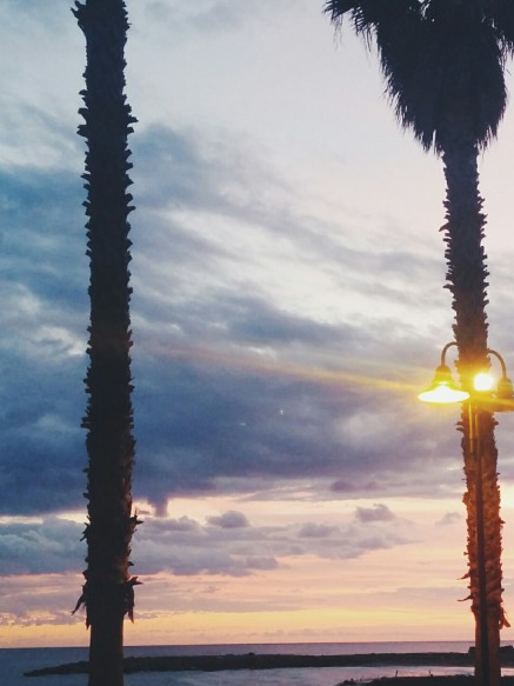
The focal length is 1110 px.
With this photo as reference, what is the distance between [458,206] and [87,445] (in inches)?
288

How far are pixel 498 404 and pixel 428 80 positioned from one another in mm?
6331

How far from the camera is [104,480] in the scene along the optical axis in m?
12.7

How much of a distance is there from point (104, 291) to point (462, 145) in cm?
700

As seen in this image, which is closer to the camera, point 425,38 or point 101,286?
point 101,286

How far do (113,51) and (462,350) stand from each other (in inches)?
262

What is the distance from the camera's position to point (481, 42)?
58.1ft

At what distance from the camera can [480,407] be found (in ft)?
46.8

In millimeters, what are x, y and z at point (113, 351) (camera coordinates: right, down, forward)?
(-1662, 93, 13043)

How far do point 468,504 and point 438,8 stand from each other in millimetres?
7976

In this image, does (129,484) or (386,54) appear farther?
(386,54)

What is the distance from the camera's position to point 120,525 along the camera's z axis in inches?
498

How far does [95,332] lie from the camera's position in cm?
1311

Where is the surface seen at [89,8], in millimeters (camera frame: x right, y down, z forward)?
(-2080, -4171, 13964)

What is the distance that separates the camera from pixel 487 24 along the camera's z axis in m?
18.0

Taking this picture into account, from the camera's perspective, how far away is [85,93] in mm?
13755

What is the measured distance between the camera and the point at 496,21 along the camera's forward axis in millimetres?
18224

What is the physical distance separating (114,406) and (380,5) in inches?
352

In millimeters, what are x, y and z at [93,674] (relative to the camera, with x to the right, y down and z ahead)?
(-1831, 3725, 12681)

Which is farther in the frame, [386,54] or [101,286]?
[386,54]

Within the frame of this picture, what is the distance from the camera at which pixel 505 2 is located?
59.6ft
